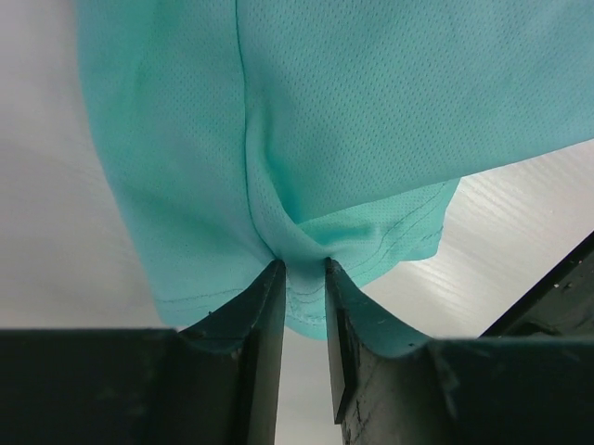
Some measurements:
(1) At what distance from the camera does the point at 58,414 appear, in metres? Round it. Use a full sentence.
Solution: The depth of the point at 58,414 is 0.03 metres.
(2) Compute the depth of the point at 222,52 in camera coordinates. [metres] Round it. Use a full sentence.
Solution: The depth of the point at 222,52 is 0.12 metres.
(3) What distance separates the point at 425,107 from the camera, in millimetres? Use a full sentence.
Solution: The point at 425,107 appears at a camera distance of 113 millimetres.
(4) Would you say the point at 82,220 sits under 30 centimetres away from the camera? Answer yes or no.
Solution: Yes
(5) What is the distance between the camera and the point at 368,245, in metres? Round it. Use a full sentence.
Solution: The point at 368,245 appears at a camera distance of 0.16 metres.
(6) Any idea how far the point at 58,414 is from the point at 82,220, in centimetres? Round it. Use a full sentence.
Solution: The distance of the point at 58,414 from the point at 82,220 is about 14 centimetres.
